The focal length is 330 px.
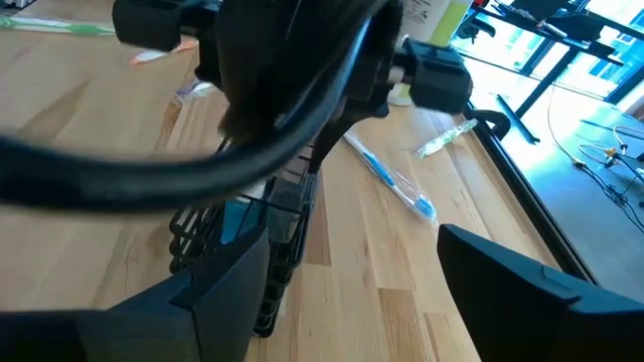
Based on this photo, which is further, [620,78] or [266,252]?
[620,78]

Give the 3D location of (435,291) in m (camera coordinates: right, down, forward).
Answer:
(0.107, 0.112, 0.327)

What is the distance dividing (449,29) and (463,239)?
500 mm

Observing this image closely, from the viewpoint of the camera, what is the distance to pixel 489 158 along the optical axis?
55.6cm

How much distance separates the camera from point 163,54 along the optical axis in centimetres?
45.4

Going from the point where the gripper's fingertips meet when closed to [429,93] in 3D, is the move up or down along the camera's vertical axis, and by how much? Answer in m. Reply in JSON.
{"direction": "up", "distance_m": 0.063}

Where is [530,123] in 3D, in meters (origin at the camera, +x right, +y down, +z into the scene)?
(2.001, -0.562, 3.197)

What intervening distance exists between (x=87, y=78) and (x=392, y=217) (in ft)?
1.286

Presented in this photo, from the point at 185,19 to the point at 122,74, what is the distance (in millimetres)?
302

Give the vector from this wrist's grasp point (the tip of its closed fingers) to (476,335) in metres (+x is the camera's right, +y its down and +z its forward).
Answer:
(0.028, 0.023, -0.024)

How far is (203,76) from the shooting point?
0.171m

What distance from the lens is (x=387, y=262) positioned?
33.3cm

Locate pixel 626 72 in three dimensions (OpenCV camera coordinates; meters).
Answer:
(3.674, -1.322, 3.974)

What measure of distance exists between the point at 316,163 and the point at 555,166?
3.134 meters

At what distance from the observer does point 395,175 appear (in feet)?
1.435

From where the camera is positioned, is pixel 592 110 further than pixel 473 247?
Yes

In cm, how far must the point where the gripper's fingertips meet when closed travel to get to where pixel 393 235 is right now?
26.3

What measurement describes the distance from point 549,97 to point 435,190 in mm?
4279

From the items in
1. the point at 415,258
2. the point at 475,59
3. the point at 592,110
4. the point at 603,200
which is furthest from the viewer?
the point at 592,110

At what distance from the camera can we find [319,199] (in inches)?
14.26

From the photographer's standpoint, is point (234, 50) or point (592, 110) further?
point (592, 110)

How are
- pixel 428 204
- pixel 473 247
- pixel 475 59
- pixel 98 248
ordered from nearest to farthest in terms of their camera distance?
pixel 473 247
pixel 98 248
pixel 428 204
pixel 475 59

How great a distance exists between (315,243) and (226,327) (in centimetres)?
25.0

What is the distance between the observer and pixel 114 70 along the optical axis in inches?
15.71

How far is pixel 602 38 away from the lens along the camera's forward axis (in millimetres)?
2452

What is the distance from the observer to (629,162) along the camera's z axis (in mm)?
3193

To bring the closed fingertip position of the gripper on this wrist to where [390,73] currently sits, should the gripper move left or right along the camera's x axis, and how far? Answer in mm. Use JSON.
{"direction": "right", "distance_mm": 21}
